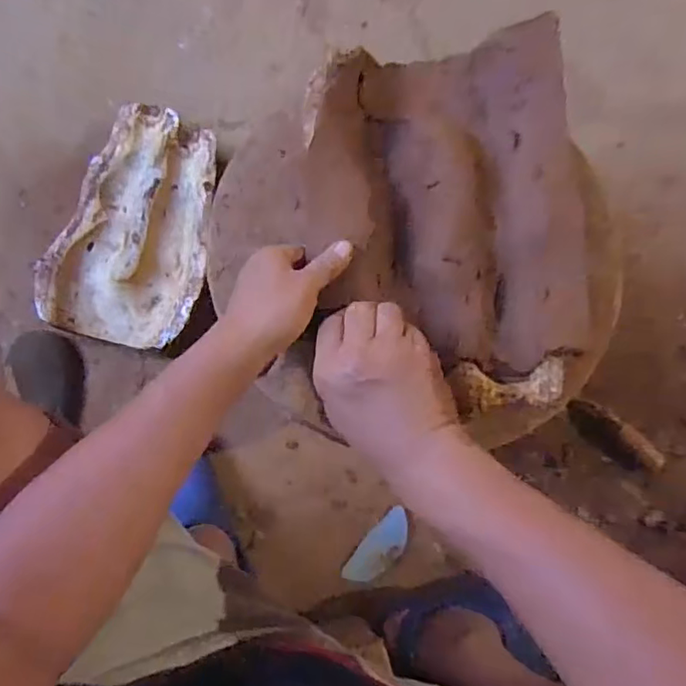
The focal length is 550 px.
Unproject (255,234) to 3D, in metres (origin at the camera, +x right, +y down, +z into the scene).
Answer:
(-0.092, -0.108, 0.546)

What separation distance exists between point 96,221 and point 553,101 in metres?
0.60

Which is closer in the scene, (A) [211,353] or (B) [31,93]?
(A) [211,353]

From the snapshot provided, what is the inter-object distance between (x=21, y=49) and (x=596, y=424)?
3.423 ft

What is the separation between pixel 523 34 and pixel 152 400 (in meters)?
0.46

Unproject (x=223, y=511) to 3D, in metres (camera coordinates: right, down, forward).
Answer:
(-0.171, 0.236, 0.754)

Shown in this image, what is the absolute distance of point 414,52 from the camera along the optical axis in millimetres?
921

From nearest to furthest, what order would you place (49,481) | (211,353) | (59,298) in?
(49,481)
(211,353)
(59,298)

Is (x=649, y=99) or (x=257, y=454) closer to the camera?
(x=257, y=454)

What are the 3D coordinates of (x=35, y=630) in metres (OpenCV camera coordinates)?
(-0.170, 0.159, 0.283)

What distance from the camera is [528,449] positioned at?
2.819 ft

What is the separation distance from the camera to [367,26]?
0.93 meters

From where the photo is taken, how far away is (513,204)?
1.752 feet

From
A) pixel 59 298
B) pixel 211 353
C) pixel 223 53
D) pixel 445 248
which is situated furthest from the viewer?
pixel 223 53

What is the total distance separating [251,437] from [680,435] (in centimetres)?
61.1

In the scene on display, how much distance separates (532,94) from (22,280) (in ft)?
2.29

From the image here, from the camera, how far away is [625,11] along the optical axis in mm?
1058

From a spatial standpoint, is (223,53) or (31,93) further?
(223,53)

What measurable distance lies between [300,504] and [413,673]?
0.24 m

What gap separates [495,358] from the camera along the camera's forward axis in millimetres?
518

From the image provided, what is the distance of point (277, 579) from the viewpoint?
2.508 feet

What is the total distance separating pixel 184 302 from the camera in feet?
2.35

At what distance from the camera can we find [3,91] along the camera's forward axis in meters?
0.80
